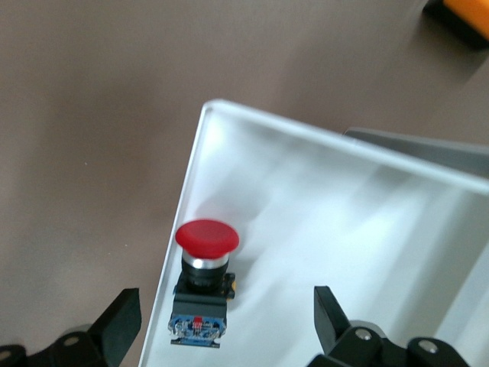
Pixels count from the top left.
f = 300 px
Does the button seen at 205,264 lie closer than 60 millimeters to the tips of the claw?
Yes.
